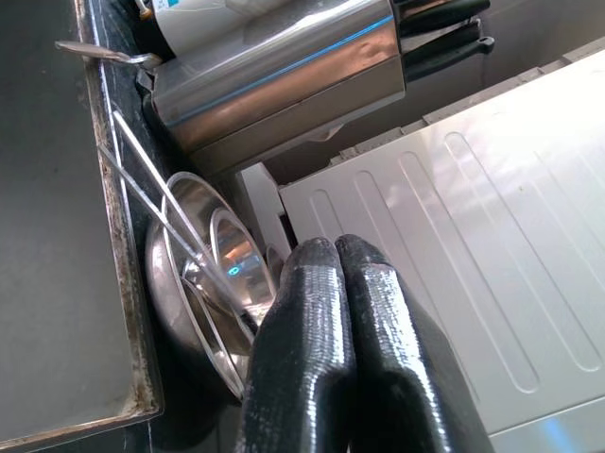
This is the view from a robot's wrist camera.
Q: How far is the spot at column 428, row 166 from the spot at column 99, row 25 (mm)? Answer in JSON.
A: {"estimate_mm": 518}
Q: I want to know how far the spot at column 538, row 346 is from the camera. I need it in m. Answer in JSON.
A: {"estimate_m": 0.545}
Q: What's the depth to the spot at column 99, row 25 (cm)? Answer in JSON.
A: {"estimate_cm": 32.9}
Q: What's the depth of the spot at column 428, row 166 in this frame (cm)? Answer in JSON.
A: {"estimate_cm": 66.0}
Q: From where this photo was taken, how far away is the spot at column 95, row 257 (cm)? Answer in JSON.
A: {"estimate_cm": 23.1}
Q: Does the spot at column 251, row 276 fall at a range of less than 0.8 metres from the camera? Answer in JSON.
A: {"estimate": true}
